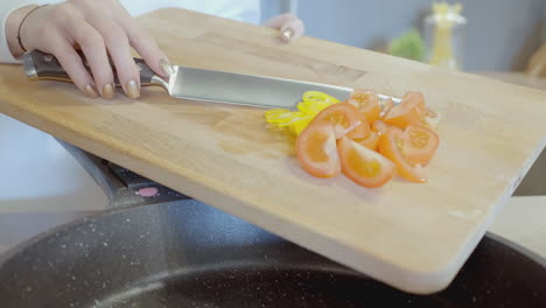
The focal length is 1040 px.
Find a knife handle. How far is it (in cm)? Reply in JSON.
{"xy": [58, 74], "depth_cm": 95.8}
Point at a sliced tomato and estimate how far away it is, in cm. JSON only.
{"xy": [319, 151], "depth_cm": 83.2}
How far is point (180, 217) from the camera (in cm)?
87.3
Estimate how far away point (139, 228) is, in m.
0.860
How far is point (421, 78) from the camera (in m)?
1.016
